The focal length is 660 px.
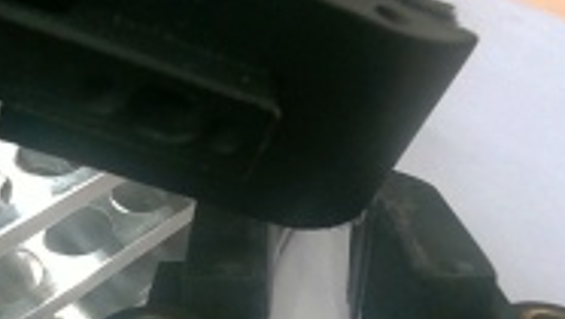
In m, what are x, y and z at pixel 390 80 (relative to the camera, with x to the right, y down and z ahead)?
(0.010, -0.007, 0.060)

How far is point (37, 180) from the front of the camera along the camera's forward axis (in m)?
0.157

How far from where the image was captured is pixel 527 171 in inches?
10.77

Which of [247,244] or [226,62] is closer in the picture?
[226,62]

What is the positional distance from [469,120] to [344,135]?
0.245 m

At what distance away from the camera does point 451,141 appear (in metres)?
0.286

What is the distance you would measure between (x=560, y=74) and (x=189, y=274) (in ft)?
0.965

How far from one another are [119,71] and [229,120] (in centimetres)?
1.0

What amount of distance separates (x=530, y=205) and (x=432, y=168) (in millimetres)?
40

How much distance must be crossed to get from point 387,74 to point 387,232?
0.030 meters

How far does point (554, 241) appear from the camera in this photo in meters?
0.246

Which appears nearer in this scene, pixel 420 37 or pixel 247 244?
pixel 420 37

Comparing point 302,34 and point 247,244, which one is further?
point 247,244

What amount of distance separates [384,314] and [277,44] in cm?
4.3

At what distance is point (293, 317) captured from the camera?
0.090 m

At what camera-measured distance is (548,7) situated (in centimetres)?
41.4

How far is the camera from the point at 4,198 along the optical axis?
153 millimetres

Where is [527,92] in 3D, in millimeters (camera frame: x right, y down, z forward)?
(113, -30, 315)

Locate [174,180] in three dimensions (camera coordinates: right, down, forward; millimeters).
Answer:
(-11, 2, 70)

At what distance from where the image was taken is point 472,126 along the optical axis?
295mm

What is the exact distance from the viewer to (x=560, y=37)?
0.350 meters
